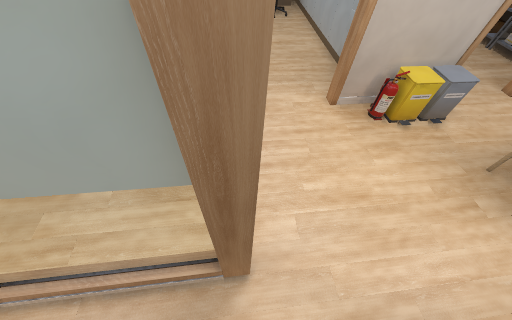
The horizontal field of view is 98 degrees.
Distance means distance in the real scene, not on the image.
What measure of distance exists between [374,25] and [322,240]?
1.826 metres

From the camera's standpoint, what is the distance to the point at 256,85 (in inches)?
13.25

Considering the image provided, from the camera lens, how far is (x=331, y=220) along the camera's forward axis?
163.9 cm

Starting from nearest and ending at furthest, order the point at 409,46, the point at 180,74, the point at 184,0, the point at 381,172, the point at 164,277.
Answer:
1. the point at 184,0
2. the point at 180,74
3. the point at 164,277
4. the point at 381,172
5. the point at 409,46

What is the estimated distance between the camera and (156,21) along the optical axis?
0.255 metres

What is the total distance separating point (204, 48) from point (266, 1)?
0.093 m

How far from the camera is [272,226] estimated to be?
159.1 centimetres

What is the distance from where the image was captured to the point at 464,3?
183.3cm

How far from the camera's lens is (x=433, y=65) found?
2269 mm

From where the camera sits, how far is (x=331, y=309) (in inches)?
50.95

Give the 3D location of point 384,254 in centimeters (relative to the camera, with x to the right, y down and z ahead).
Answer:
(87.4, 64.3, 150.2)

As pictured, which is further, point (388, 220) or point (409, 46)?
point (409, 46)

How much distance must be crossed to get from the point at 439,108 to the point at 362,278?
6.451 ft

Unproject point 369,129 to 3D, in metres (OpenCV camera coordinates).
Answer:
(1.170, -0.314, 2.276)

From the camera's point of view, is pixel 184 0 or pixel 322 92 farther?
pixel 322 92

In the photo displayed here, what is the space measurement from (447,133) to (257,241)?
7.467 feet

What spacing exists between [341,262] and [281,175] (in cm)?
76.8

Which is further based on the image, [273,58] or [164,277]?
[273,58]

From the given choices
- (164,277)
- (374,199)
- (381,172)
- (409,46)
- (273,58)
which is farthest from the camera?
(273,58)

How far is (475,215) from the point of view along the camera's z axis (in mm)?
1714

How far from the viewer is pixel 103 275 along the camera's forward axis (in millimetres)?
1206

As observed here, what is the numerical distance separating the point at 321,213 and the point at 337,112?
1.260m

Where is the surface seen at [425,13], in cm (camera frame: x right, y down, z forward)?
(142.5, -123.2, 185.7)
